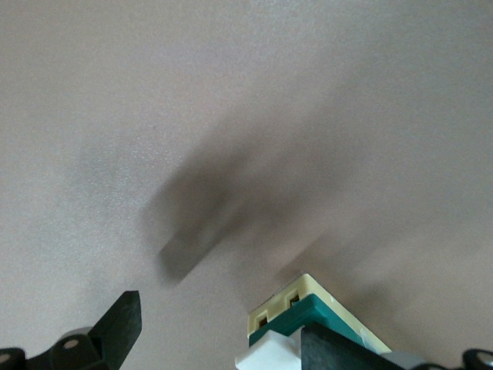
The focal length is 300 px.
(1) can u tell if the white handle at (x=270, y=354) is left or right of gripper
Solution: Confirmed: right.
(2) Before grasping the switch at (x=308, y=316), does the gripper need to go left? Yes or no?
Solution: No
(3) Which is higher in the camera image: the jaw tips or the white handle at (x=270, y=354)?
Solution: In the camera image, the jaw tips appear higher than the white handle at (x=270, y=354).
